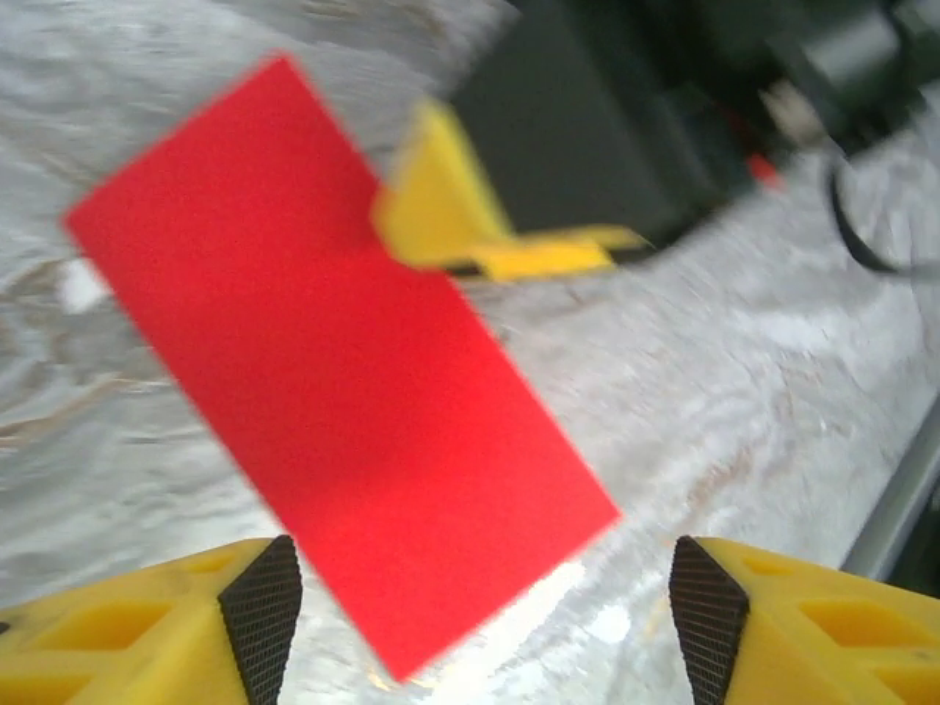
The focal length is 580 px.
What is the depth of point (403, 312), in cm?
18.4
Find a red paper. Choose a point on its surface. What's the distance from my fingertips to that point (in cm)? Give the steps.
Where the fingertips would meet: pixel (485, 570), depth ≈ 9.3 cm
Red paper: pixel (341, 367), depth ≈ 18.6 cm
Forward = object depth − fingertip depth = 18.6 − 9.3 = 9.3 cm
Right of the fingertips ≈ -4.5 cm
Down from the fingertips ≈ -3.0 cm
Total distance = √(forward² + right² + down²) = √(9.3² + (-4.5)² + (-3.0)²) = 10.8 cm
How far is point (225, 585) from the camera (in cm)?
7.2
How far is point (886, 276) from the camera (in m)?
0.40
